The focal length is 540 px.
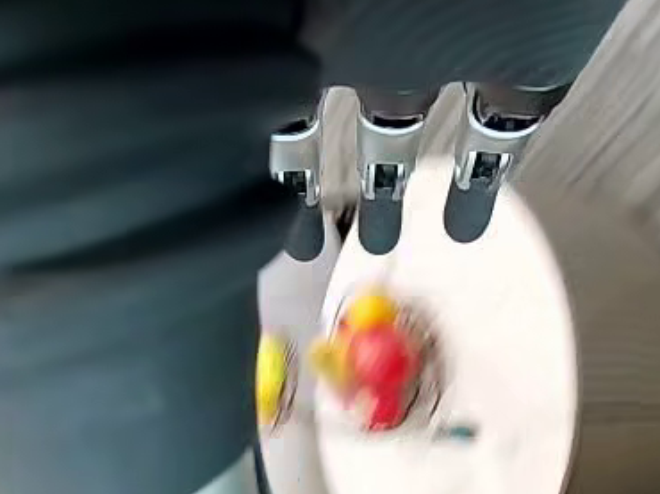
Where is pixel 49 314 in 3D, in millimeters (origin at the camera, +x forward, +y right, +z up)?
(54, -28, -7)

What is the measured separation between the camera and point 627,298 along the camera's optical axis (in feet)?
1.86

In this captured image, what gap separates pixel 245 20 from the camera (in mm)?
56

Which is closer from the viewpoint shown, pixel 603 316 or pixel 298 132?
pixel 298 132

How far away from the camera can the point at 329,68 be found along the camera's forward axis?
0.08m

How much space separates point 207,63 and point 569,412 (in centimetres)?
51.0

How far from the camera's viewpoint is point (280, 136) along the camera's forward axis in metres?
0.13

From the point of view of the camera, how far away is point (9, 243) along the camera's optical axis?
0.171 ft

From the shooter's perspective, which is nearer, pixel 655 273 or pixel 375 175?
pixel 375 175

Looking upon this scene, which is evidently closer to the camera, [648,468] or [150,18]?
[150,18]

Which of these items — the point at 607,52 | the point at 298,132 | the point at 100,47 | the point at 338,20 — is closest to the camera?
the point at 100,47

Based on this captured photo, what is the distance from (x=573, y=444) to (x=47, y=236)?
51.6 centimetres

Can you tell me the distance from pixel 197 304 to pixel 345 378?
0.60 metres

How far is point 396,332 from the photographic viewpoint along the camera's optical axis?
66.7 centimetres

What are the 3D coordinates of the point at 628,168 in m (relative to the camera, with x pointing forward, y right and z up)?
(0.723, 0.398, 0.103)

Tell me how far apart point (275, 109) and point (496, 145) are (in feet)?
0.30

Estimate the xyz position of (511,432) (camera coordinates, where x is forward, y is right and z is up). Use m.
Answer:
(0.511, 0.177, -0.182)

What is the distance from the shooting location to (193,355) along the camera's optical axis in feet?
0.21

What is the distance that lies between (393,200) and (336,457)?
2.652ft

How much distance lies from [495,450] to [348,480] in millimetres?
380

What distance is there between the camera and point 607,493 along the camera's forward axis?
1.602ft

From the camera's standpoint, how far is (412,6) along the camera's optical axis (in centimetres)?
7.5

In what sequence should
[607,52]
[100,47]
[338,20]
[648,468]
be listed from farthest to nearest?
[607,52], [648,468], [338,20], [100,47]
